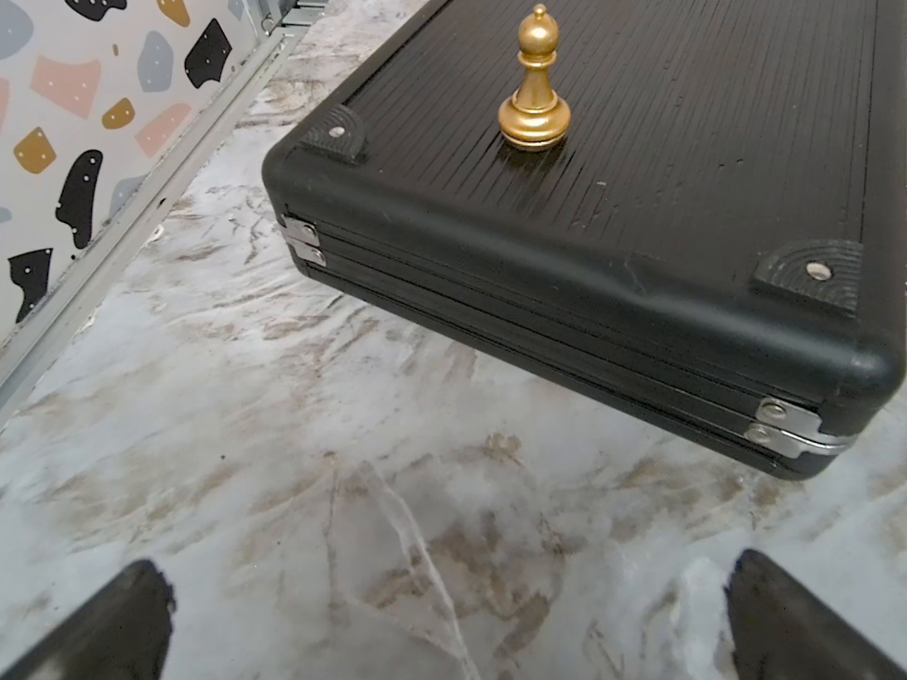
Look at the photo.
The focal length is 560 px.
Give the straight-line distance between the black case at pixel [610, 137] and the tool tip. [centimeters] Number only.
14.7
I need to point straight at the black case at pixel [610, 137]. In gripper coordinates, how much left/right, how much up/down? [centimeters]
right 5.7, then up 3.8
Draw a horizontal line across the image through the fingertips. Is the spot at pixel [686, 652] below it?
yes
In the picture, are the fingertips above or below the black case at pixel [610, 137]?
below
